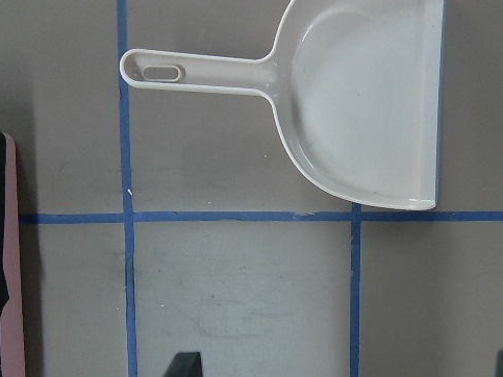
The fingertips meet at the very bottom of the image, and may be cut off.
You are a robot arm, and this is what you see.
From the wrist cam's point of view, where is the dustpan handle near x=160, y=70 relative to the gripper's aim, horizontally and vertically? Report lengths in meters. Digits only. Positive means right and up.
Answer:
[-0.154, +0.137]
